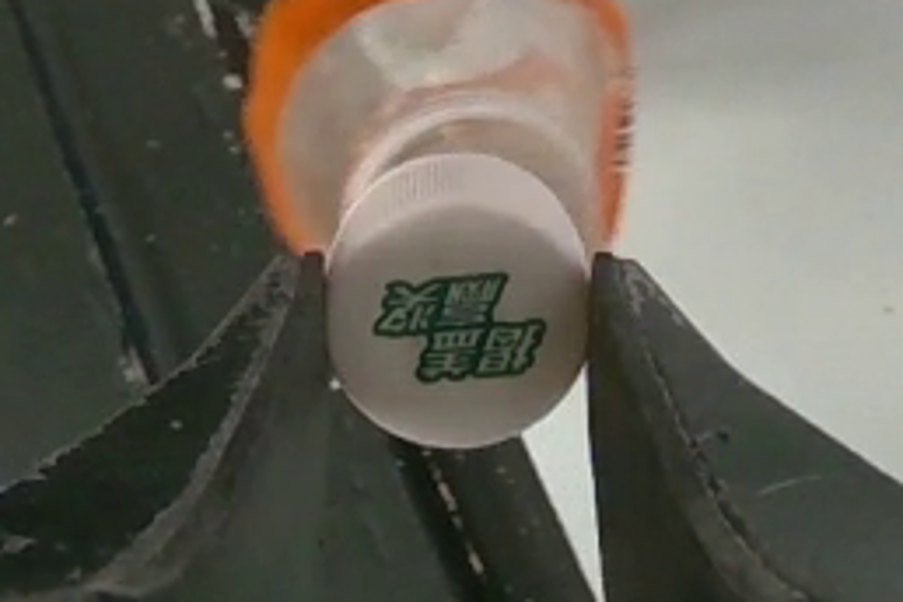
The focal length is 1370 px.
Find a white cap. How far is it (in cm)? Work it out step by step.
Location: (453, 264)
Endpoints: (460, 155), (460, 446)
Size in pixels = 446 - 155 = 291 px
Real size ≈ 3.2 cm
Depth = focal length * real size / size in pixels = 1370 * 3.2 / 291 = 15.1 cm
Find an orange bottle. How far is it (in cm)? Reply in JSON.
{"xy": [439, 89], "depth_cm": 18.2}
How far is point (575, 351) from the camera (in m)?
0.145
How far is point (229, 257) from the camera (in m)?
0.401
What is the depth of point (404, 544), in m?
0.368
